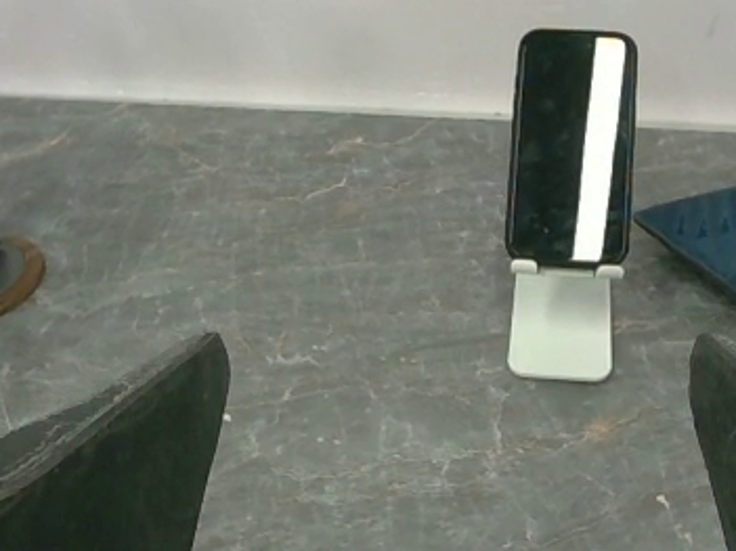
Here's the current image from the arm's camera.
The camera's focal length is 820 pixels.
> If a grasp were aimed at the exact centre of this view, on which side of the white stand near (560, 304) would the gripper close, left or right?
Left.
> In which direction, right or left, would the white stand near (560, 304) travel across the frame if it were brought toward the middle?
Left.
